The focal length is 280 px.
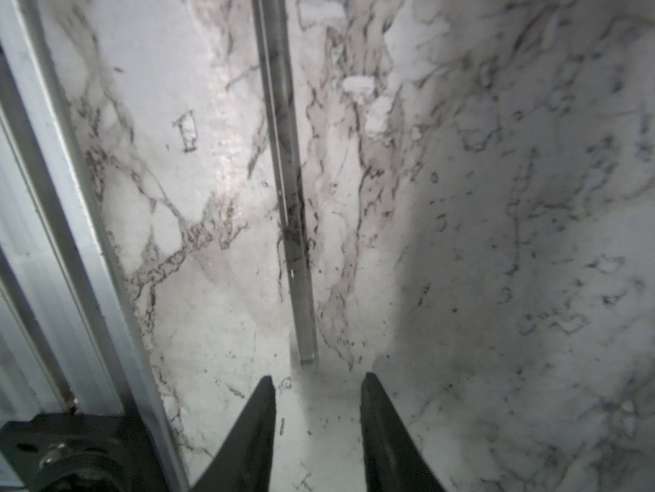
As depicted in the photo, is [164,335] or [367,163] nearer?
[367,163]

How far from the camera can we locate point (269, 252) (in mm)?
93

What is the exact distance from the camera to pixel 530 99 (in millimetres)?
74

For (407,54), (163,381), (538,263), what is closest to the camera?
(407,54)

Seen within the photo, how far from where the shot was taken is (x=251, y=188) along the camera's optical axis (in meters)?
0.08

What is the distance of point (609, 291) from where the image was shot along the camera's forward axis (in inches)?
3.87

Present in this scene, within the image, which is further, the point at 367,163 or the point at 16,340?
the point at 16,340

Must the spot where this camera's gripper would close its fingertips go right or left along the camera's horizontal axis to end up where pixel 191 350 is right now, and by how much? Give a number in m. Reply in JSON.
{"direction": "left", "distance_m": 0.050}

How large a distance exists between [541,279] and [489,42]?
71mm

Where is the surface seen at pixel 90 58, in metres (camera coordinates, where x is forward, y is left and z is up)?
(0.070, 0.065, 0.048)

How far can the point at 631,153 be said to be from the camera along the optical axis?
0.262 ft

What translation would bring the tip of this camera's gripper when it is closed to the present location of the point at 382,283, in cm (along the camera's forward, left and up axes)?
(0.2, -2.5, 3.5)

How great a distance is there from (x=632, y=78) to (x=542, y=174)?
2.7 centimetres

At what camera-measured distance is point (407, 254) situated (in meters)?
0.09

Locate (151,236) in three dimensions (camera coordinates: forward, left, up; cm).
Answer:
(9.1, 6.1, 0.3)

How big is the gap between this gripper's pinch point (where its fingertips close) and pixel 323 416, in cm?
4.0

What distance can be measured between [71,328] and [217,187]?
0.09m

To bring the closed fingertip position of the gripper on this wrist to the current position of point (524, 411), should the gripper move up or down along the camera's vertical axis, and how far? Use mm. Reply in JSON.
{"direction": "down", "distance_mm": 18}

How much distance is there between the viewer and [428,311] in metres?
0.10

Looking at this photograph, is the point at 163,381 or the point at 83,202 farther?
the point at 163,381

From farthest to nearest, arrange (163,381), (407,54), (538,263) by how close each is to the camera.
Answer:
(163,381), (538,263), (407,54)

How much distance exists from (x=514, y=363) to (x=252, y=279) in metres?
0.10

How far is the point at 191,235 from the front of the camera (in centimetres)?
9.1

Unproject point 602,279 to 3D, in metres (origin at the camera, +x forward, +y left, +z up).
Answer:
(0.096, -0.091, -0.010)

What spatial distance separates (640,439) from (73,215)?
240mm

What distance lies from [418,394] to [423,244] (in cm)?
6.6

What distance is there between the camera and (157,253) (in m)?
0.09
